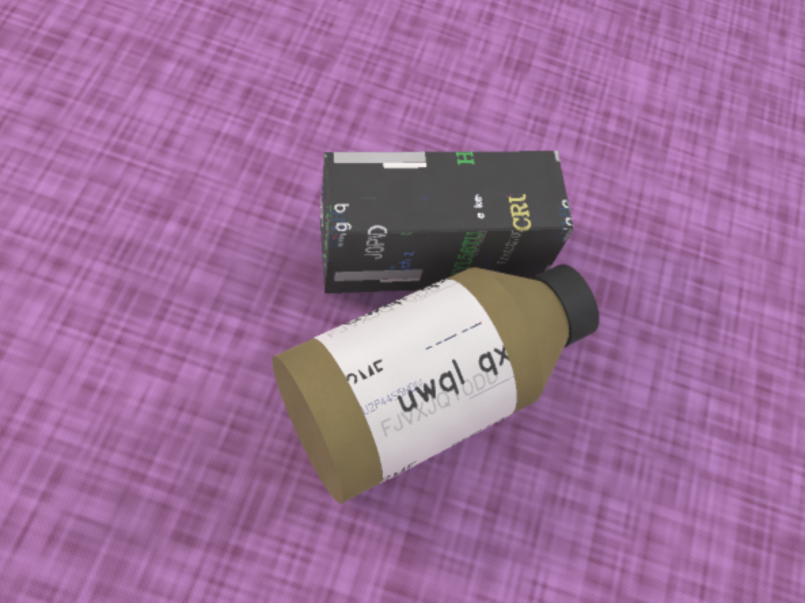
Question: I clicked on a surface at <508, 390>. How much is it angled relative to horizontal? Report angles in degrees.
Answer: 56°.

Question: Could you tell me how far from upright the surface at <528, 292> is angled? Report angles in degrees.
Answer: 54°.

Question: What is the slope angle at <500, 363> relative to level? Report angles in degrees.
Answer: 32°.

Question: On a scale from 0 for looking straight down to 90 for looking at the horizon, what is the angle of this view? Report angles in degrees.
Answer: 26°.

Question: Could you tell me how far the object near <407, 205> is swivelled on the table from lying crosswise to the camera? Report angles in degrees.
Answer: 6°.

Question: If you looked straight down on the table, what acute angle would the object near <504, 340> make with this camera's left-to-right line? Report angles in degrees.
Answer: 29°.

